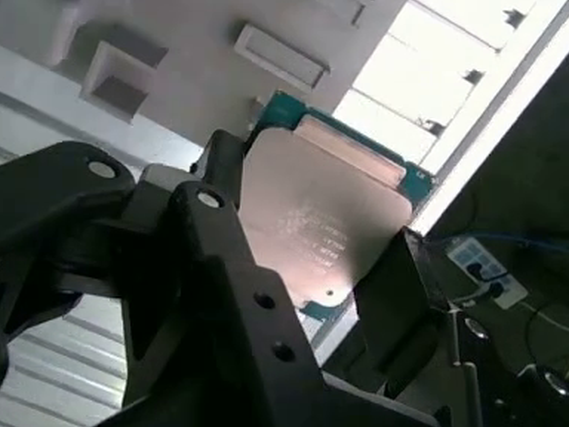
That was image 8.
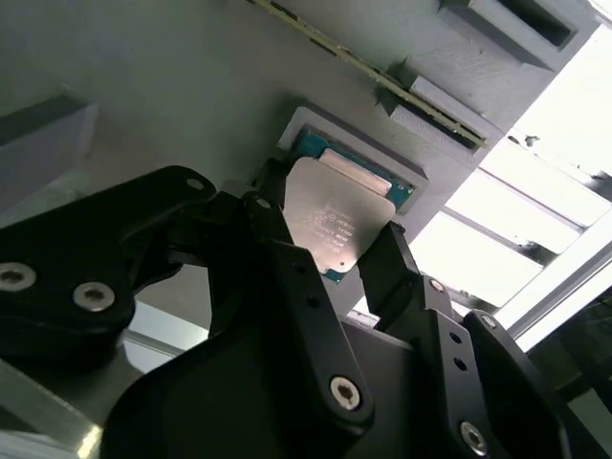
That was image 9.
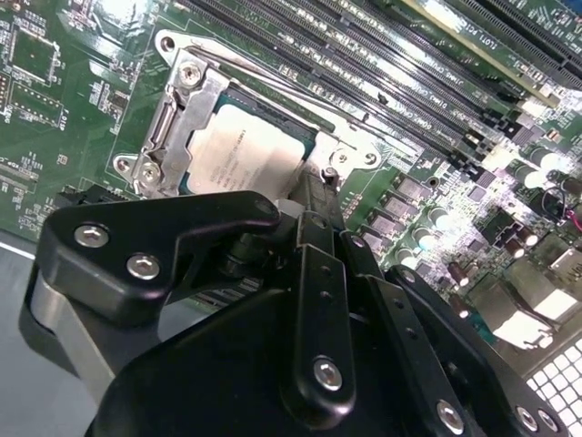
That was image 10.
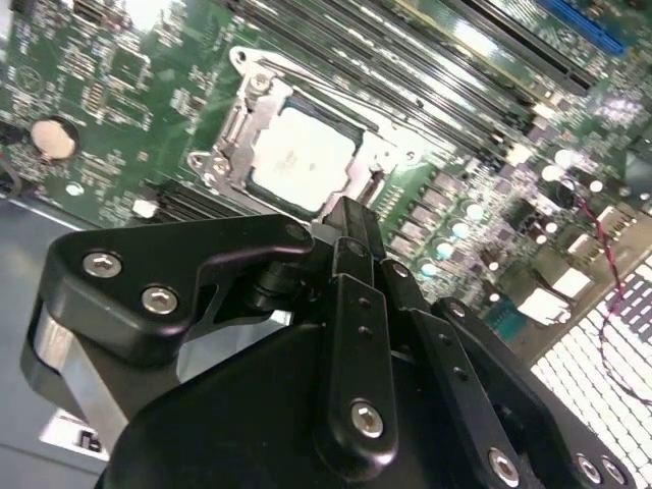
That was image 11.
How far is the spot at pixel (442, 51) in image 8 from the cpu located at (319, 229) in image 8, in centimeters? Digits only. 25.8
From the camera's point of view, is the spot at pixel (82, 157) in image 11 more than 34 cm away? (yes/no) no
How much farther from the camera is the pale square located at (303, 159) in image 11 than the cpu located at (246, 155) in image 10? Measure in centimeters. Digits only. 5.0
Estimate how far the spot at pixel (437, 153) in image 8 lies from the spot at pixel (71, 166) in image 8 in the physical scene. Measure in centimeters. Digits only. 32.9
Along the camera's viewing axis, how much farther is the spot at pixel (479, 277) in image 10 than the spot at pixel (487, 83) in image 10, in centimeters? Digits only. 4.9
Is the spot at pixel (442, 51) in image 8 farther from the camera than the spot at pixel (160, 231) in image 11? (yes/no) yes
